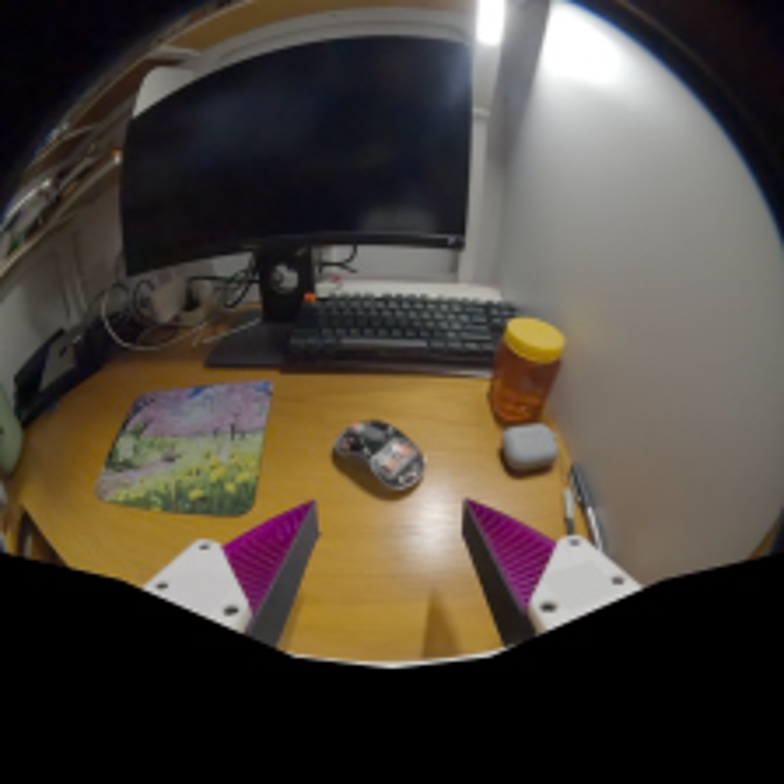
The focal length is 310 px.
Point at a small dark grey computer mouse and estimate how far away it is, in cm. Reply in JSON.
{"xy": [393, 460], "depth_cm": 29.4}
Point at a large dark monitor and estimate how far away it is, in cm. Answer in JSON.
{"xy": [348, 141], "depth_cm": 26.8}
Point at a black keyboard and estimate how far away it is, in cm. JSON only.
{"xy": [421, 334], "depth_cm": 43.1}
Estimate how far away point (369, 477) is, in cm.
31.1
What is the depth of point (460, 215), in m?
0.327
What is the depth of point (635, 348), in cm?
21.6
